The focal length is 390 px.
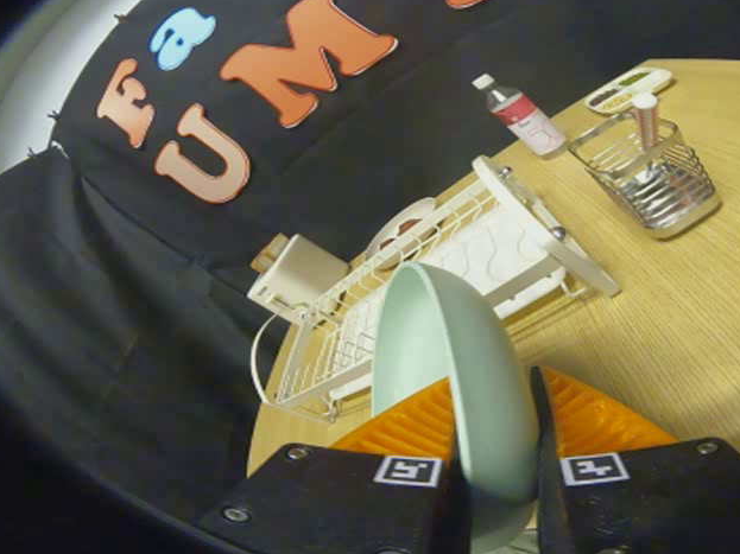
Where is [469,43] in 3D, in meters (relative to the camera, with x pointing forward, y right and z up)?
(0.616, 0.163, 0.525)

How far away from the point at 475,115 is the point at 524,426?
2.521 feet

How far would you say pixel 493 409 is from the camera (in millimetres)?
93

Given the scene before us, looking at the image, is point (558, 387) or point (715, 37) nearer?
point (558, 387)

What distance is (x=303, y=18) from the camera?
25.12 inches

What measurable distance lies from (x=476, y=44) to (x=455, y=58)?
2.18 inches

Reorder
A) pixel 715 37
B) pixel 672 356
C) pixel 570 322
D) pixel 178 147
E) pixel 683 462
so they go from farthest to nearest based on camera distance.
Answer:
pixel 178 147
pixel 715 37
pixel 570 322
pixel 672 356
pixel 683 462

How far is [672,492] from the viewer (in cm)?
4.7

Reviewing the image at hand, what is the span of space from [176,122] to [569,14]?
3.109 ft

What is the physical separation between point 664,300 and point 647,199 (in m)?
0.093

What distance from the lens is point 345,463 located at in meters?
0.082

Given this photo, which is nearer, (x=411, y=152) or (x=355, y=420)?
(x=355, y=420)

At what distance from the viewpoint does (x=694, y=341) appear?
17.1 cm

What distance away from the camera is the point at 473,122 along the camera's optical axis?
2.365ft

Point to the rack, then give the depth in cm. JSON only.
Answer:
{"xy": [444, 256], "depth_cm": 51.8}

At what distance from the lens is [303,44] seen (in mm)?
675

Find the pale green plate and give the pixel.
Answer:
(449, 365)

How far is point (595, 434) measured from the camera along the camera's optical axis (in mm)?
84

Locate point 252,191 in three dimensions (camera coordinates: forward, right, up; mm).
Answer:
(917, -301, 227)
